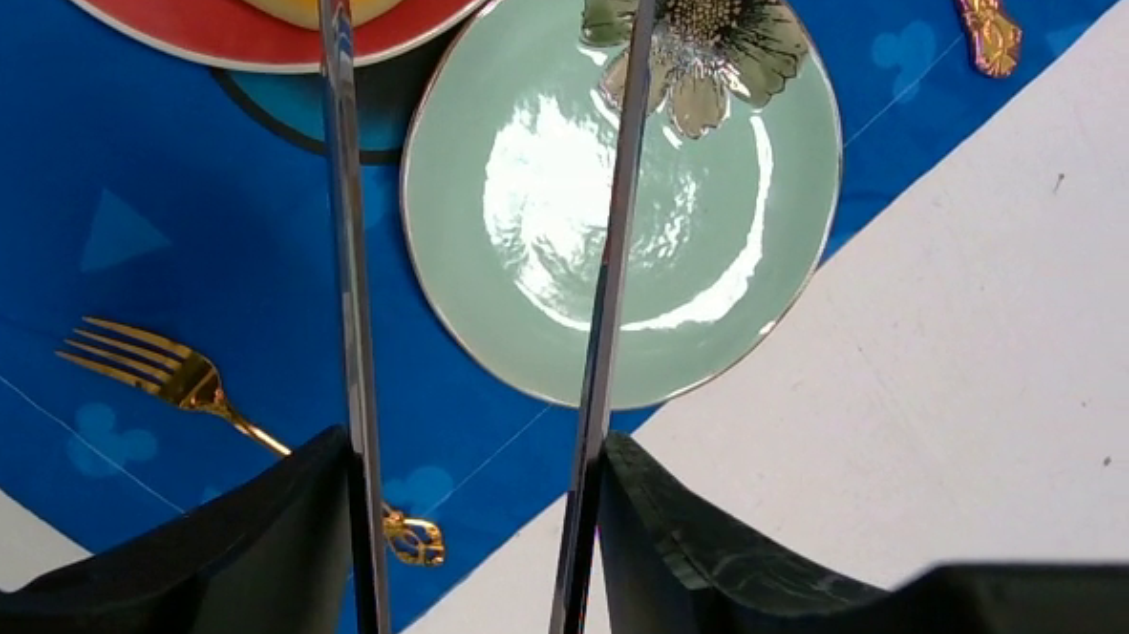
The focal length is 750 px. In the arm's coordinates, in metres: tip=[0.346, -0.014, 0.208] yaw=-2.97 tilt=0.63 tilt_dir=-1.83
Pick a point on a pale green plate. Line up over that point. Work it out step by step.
Pale green plate: at (511, 142)
Going straight down, the gripper lands at: (369, 266)
Error right in the picture ≈ 0.060 m
Error up in the picture ≈ 0.050 m
Picture right, in the arm's axes = (cos(yaw), sin(yaw)) = (cos(-2.97), sin(-2.97)) = (-0.985, -0.171)
Picture up, in the arm's axes = (-sin(yaw), cos(yaw)) = (0.171, -0.985)
Move = error right × picture right + error up × picture up = 0.060 × (-0.985, -0.171) + 0.050 × (0.171, -0.985) = (-0.051, -0.060) m
Goal = tip + move = (0.346, -0.014) + (-0.051, -0.060) = (0.295, -0.074) m
Length of the move = √((-0.051)² + (-0.060)²) = 0.079 m
Lined up to begin with (within 0.02 m)? 0.079 ≥ 0.02, so no
